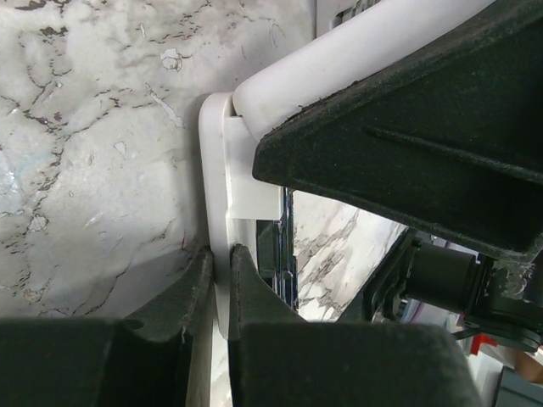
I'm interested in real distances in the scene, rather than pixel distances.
The segment joining point <392, 93> and point <536, 287> has a length of 12.2 in.
Point <536, 287> appears at a camera distance of 12.8 in.
The camera sees point <187, 52> at a depth of 5.0 in.
As far as I can tell, point <467, 103> is 3.8 in from the camera.
Looking at point <525, 318> and point <146, 217>, the one further back is point <525, 318>.
The camera's distance to point <392, 93> comes out to 3.9 in.
The camera sees point <340, 155> at a depth of 4.3 in.
